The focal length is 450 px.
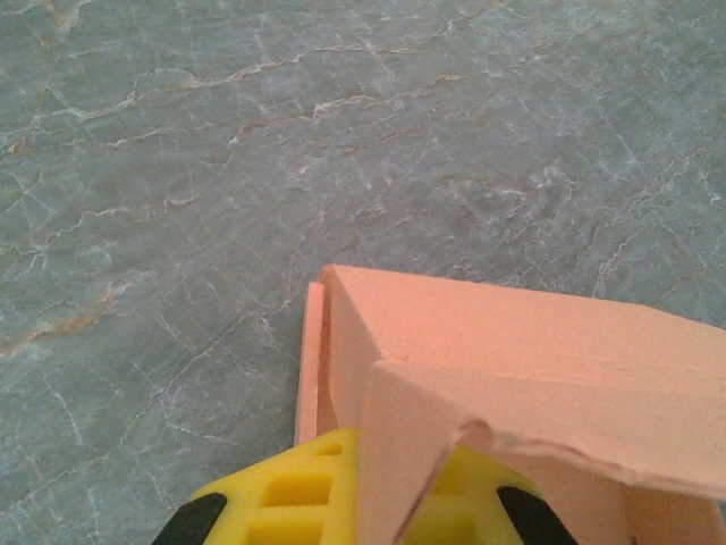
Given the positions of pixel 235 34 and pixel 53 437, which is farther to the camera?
pixel 235 34

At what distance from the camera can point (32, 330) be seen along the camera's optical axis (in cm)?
17.3

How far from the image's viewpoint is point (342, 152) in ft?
0.785

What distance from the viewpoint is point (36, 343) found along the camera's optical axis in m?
0.171

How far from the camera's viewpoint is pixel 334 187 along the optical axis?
0.230 m

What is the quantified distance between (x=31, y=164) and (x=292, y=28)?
16.1 centimetres

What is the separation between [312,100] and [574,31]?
223 mm

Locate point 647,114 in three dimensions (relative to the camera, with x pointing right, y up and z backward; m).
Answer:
(0.205, 0.113, -0.313)

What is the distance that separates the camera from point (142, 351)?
179 millimetres

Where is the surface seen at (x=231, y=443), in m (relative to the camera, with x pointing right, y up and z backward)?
(-0.049, -0.066, -0.173)

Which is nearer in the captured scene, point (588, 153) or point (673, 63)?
point (588, 153)

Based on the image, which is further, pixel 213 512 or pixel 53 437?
pixel 53 437

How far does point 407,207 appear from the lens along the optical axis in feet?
0.771

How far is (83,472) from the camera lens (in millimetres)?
159

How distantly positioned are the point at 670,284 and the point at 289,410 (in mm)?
227

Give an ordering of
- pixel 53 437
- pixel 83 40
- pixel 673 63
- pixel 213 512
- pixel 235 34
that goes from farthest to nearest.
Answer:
pixel 673 63, pixel 235 34, pixel 83 40, pixel 53 437, pixel 213 512

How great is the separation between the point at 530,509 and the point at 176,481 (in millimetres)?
144

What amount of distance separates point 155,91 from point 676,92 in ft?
1.180

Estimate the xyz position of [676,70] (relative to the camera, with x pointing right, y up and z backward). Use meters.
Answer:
(0.246, 0.156, -0.341)

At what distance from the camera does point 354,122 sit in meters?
0.250

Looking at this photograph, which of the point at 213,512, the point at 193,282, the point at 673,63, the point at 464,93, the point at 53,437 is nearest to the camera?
the point at 213,512

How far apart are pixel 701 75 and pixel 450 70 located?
0.220 m

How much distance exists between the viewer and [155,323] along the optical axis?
7.26 inches
